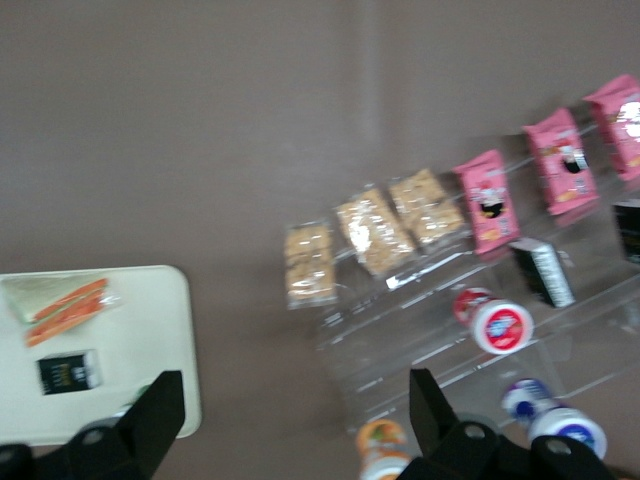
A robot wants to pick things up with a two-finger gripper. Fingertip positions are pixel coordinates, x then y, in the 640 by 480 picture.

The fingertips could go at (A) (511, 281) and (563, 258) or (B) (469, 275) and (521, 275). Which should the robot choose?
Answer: A

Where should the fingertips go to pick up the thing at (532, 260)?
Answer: [[510, 269], [562, 268]]

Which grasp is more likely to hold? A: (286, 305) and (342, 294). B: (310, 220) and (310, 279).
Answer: A

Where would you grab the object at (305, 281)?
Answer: [[281, 265], [340, 261]]

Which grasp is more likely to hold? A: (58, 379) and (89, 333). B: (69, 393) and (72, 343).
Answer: B

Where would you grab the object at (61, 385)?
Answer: [[75, 342], [86, 392]]

